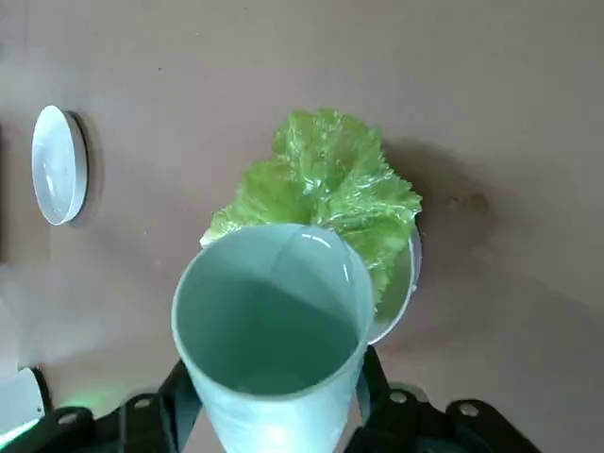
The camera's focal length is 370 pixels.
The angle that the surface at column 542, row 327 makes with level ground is 0 degrees.
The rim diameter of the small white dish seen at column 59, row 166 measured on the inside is 16.5 centimetres.
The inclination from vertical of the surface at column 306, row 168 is 78 degrees.
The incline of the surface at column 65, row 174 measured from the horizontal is 2 degrees.
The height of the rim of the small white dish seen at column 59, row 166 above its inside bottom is 1.6 centimetres.
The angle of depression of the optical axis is 52 degrees.
